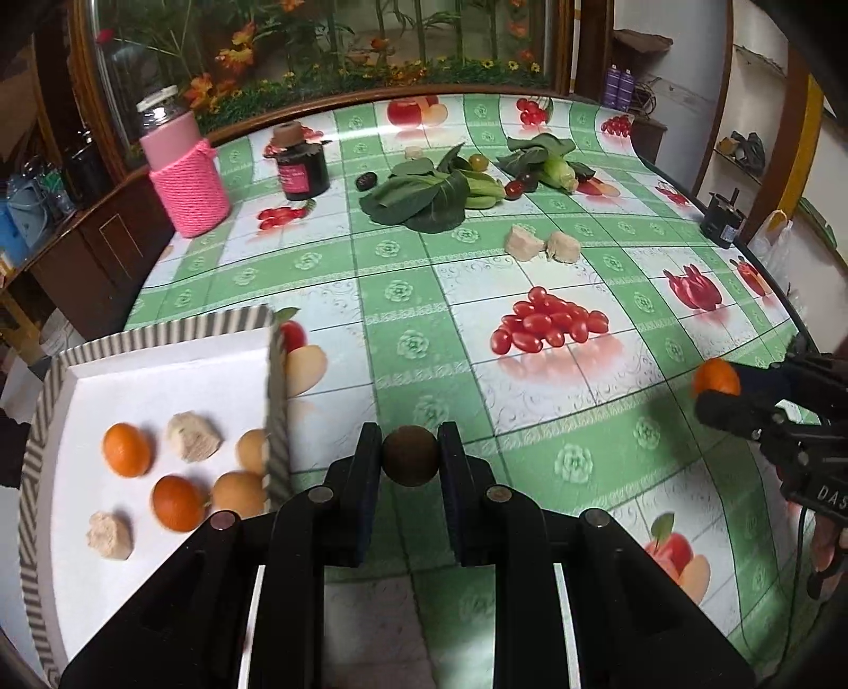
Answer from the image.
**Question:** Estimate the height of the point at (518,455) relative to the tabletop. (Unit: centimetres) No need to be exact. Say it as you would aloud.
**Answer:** Zero centimetres.

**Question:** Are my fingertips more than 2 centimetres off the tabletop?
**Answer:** Yes.

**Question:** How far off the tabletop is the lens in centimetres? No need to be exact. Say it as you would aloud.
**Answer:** Sixteen centimetres.

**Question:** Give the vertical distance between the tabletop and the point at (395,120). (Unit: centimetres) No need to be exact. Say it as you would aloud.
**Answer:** Four centimetres.

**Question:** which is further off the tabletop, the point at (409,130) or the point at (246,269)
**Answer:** The point at (409,130).

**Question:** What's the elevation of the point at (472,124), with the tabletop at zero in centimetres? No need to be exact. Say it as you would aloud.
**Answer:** Three centimetres.

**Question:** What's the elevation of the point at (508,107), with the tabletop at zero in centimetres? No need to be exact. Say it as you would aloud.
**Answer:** Six centimetres.

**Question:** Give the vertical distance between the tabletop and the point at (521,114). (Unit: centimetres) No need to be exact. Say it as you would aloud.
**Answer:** Five centimetres.

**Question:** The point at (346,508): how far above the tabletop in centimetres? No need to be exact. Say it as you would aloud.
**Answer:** Eight centimetres.

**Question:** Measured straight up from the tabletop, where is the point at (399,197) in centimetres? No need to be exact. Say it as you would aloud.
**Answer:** Two centimetres.

